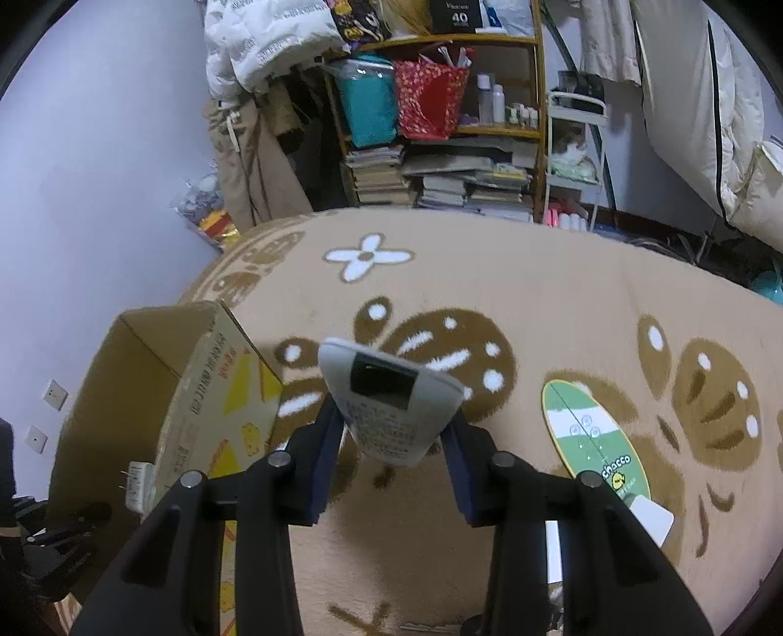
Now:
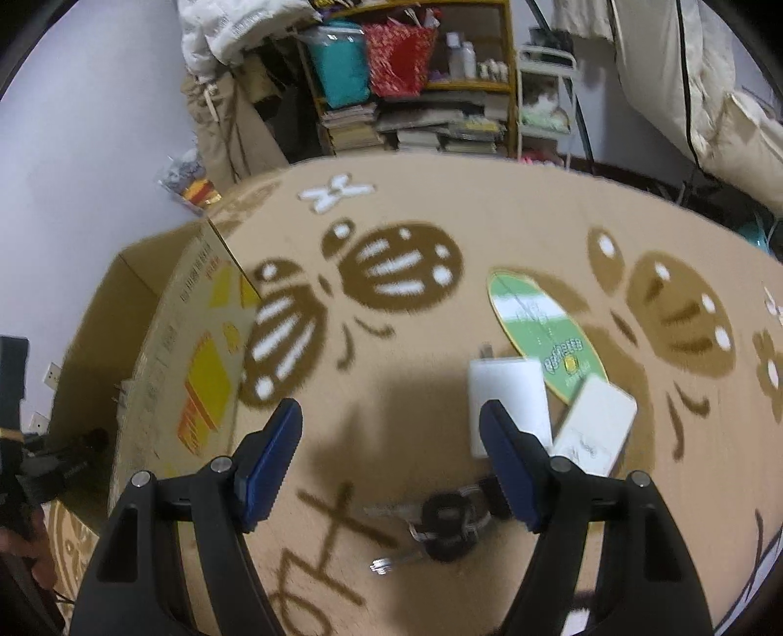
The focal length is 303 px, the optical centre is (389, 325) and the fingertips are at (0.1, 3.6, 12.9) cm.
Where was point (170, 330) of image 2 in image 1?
[181, 452]
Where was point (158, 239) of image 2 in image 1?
[165, 311]
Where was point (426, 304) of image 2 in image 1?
[475, 414]
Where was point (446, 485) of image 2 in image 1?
[485, 606]
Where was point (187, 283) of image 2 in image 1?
[198, 390]
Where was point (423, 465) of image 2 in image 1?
[464, 588]
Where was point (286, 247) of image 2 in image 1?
[311, 325]
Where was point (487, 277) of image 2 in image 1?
[541, 384]
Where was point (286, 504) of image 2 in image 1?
[316, 615]
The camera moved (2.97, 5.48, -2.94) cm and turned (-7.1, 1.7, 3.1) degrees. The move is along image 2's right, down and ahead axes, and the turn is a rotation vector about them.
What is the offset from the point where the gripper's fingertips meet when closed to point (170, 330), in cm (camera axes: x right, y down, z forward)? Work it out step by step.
Same point in image 1: (181, 452)
Lens distortion: too large to triangulate
Depth by eye: about 15.5 cm
Right of the camera: about -13.9 cm
Down from the camera: about 0.3 cm
From the fingertips = (right, down, depth) - fingertips = (-13.9, 0.3, 15.5) - (0.1, 3.6, 12.9) = (-14.0, -3.3, 2.6) cm
Between the fingers? no
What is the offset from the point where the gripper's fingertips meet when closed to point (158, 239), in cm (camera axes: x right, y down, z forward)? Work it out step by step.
Same point in image 1: (165, 311)
Lens distortion: too large to triangulate
Depth by eye: about 21.0 cm
Right of the camera: about -21.3 cm
Down from the camera: about -7.9 cm
From the fingertips = (right, down, depth) - fingertips = (-21.3, -7.9, 21.0) - (0.1, 3.6, 12.9) = (-21.4, -11.5, 8.1) cm
Between the fingers? no
